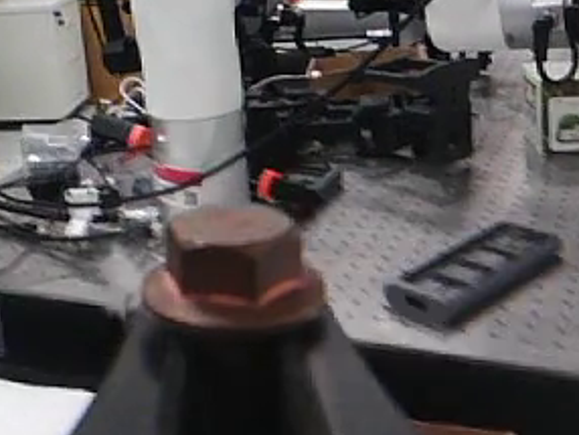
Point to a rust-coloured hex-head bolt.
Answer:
(235, 251)

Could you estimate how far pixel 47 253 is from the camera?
3.330 ft

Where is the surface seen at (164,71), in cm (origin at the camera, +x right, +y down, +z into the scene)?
(-11.2, -13.0, 89.8)

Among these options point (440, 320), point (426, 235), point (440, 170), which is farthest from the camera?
point (440, 170)

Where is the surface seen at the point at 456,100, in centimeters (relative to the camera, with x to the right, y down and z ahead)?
(19.6, -13.8, 119.6)

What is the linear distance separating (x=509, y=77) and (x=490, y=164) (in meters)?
0.40

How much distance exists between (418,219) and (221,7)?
0.33 metres

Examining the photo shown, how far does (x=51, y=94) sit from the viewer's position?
3742mm

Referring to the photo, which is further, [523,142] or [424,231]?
[523,142]

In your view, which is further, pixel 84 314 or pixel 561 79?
pixel 561 79

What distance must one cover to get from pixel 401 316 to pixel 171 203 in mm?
232

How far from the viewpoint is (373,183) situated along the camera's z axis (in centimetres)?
116.8

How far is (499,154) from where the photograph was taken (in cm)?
125.3

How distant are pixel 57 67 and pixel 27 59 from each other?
12.1 centimetres

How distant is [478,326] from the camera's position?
879 millimetres

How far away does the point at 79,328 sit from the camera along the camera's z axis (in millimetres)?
935

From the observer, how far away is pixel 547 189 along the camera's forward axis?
1157 mm

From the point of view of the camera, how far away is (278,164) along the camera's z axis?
115.6 centimetres
